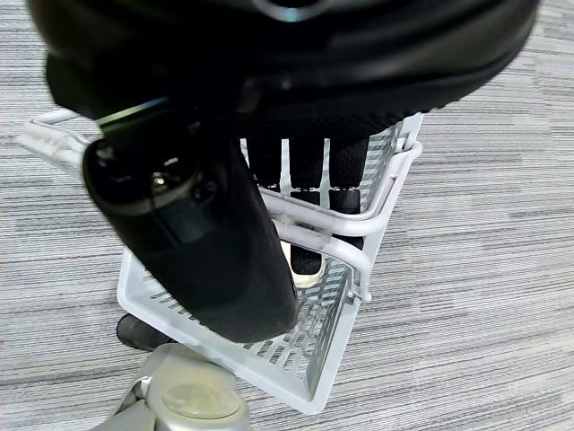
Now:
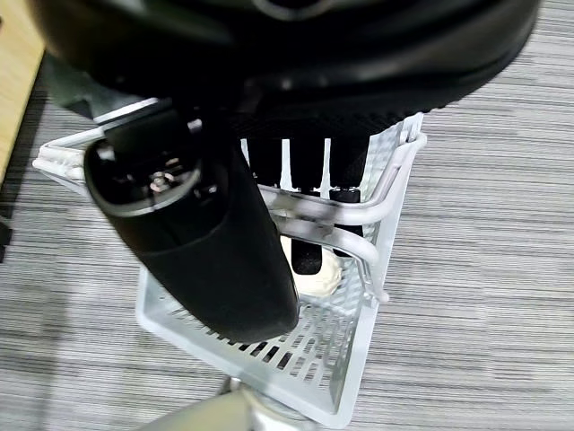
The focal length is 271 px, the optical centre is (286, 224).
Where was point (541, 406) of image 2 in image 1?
[450, 330]
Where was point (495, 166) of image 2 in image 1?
hidden
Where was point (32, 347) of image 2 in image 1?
out of view
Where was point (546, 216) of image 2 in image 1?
[447, 161]
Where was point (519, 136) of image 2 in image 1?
hidden
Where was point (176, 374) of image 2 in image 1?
[82, 380]
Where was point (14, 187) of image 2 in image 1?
out of view
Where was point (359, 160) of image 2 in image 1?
on the gripper
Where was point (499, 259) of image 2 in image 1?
[409, 204]
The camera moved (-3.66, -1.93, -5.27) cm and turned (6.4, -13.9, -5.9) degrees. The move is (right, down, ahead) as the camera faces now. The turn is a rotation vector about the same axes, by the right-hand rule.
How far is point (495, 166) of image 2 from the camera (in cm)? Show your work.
In image 1: hidden, so can't triangulate
Estimated depth ≈ 66.8 cm
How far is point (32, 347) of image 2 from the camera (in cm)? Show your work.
In image 1: out of view, so can't triangulate
Estimated depth ≈ 61.1 cm
